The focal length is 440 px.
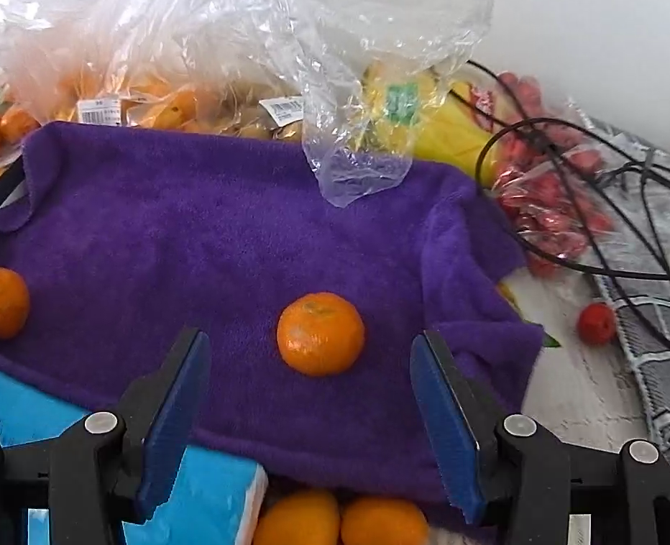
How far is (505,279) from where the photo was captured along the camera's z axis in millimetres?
277

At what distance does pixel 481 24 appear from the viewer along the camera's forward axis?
18.7 centimetres

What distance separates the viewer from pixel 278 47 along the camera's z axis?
0.779ft

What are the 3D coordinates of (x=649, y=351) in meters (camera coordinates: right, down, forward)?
(0.194, 0.054, 0.220)

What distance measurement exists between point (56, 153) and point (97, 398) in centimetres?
23.3

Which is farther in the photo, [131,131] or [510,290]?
[131,131]

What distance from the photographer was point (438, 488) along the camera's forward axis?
0.158 meters

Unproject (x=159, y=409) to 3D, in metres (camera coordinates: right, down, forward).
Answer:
(-0.034, 0.028, 0.080)

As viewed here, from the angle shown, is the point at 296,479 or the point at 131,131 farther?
the point at 131,131

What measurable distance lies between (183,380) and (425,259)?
0.633ft

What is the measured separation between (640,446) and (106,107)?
1.252ft

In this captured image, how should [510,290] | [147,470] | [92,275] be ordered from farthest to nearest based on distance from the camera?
1. [510,290]
2. [92,275]
3. [147,470]

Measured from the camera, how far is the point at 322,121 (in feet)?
0.718

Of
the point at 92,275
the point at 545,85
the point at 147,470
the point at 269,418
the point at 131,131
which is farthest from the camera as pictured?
the point at 545,85

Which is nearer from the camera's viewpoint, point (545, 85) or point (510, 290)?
point (510, 290)

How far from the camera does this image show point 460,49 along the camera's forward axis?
218mm

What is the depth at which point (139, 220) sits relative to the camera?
282mm

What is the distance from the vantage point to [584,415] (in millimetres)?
214

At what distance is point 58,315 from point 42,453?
0.193 m

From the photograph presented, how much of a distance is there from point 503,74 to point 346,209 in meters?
0.213

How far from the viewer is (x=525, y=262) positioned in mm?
273

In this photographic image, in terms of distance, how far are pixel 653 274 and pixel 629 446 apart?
9.57 inches

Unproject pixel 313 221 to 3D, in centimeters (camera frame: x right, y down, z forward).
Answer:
(-1.5, -3.4, 29.4)
